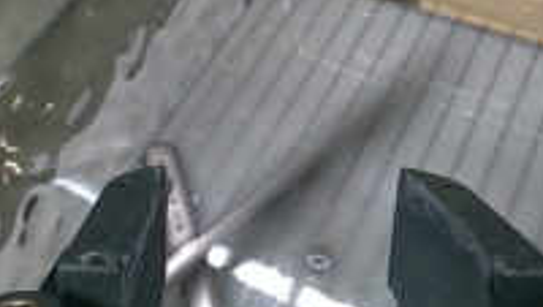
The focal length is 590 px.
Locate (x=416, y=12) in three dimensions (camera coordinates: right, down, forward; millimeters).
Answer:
(56, -55, 239)

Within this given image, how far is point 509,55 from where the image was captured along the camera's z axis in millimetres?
225

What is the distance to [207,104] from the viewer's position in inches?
8.69

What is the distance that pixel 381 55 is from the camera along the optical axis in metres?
0.229

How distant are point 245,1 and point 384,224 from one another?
10.9 centimetres

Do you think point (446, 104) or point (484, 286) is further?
point (446, 104)

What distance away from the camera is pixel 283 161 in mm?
207

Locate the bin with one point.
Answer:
(487, 115)

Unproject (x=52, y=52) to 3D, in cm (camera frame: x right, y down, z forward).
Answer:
(-5.7, -2.6, 15.0)

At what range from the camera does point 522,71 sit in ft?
0.724

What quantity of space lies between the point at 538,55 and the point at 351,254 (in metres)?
0.105

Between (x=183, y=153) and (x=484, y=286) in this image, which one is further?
(x=183, y=153)

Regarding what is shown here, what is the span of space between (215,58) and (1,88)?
0.105m

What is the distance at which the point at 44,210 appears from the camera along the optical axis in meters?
0.171

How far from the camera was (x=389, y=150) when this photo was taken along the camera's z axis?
207mm

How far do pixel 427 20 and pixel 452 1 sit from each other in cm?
1.2

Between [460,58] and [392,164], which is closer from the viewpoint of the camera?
[392,164]

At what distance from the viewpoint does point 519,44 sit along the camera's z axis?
8.97 inches
